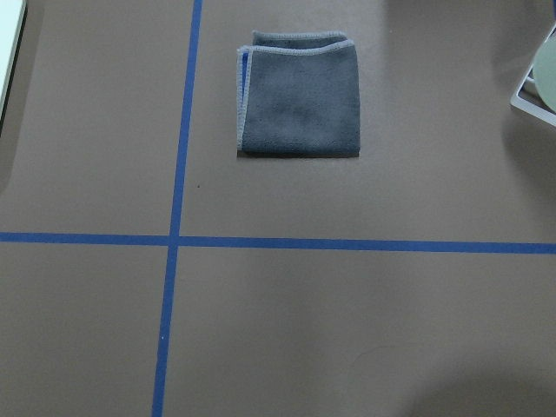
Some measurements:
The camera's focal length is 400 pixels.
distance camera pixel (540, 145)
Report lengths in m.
0.398
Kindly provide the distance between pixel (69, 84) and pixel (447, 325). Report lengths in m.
0.468
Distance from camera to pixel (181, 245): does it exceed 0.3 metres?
yes
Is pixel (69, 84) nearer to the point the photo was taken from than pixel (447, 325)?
no
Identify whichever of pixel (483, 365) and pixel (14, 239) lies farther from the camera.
pixel (14, 239)
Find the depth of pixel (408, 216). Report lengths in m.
0.392
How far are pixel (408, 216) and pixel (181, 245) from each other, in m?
0.226
